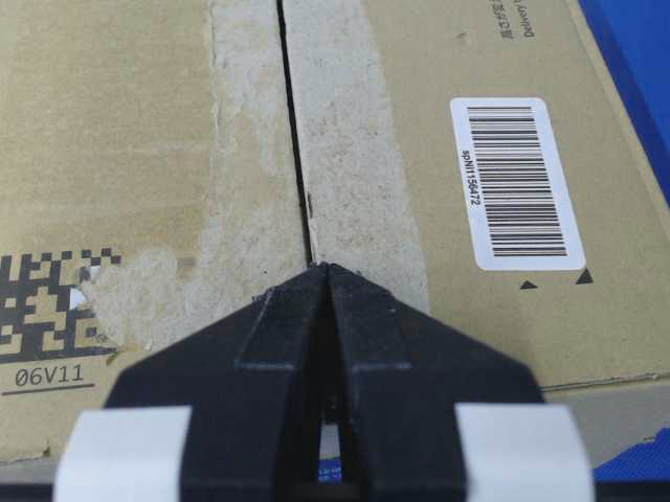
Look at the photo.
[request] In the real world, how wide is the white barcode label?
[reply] 0.030 metres
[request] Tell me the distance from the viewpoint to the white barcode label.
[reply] 0.192 metres
